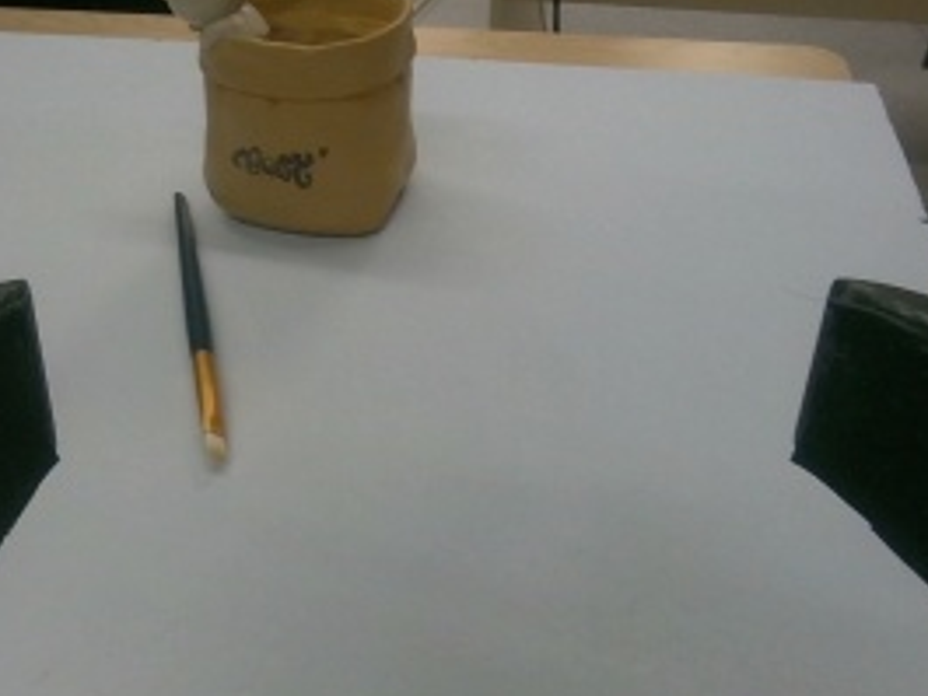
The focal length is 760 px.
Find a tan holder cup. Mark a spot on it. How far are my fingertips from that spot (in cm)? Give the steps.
Where the fingertips would meet: pixel (430, 369), depth: about 11.2 cm
Tan holder cup: pixel (313, 145), depth: about 26.8 cm
Forward = object depth - fingertip depth = 26.8 - 11.2 = 15.6 cm
Right of the fingertips: about -2.9 cm
Down from the fingertips: about -7.0 cm
Straight-line distance = sqrt(forward^2 + right^2 + down^2) = sqrt(15.6^2 + (-2.9)^2 + (-7.0)^2) = 17.3 cm
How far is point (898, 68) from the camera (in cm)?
193.5
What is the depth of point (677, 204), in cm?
29.3
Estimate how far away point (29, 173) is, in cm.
35.7
